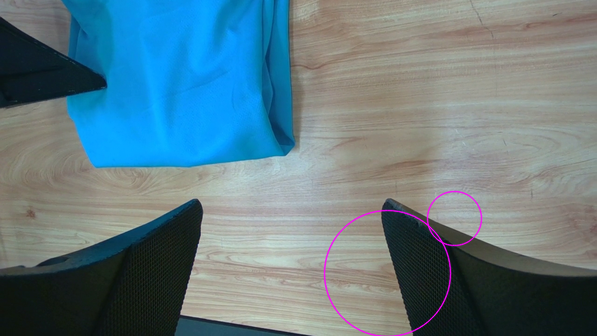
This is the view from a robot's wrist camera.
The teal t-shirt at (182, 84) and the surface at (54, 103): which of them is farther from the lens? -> The surface at (54, 103)
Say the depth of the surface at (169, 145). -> Around 0.263 m
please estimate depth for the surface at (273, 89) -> Around 0.250 m
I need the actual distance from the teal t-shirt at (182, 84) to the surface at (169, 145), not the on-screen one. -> Around 0.055 m
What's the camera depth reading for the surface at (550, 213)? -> Around 0.210 m
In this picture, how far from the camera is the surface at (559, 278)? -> Around 0.049 m
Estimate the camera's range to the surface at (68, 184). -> Around 0.366 m
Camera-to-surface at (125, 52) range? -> Around 0.272 m
